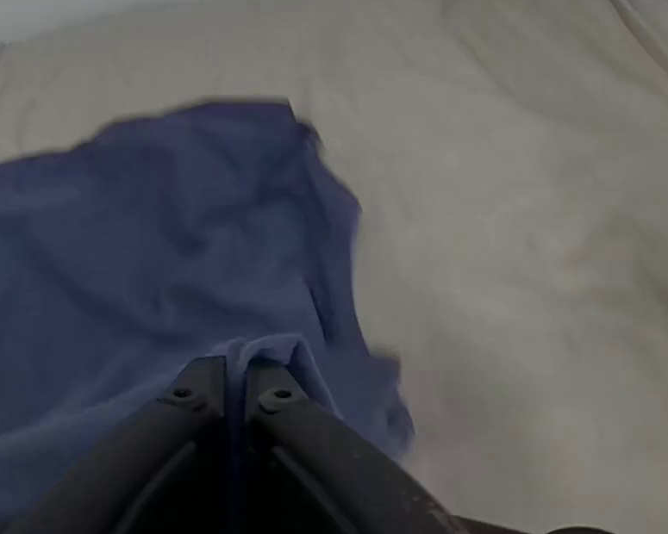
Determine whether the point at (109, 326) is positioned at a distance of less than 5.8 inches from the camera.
No
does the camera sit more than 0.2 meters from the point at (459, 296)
Yes
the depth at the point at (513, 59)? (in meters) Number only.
0.47
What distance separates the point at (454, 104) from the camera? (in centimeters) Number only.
43
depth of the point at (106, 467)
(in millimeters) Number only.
69
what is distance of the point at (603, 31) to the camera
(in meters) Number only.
0.48
